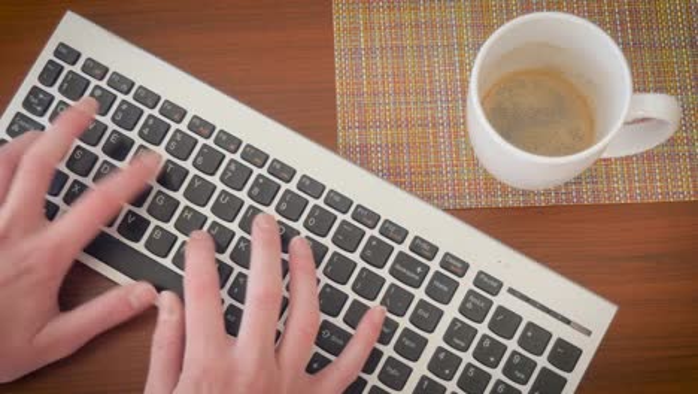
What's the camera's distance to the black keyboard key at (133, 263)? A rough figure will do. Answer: 0.75 m.
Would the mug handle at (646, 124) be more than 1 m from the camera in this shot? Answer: No.
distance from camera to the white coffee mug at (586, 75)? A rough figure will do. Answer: 0.72 m.
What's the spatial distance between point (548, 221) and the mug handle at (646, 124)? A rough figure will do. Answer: 0.10 m.
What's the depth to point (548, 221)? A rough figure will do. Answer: 0.77 m.
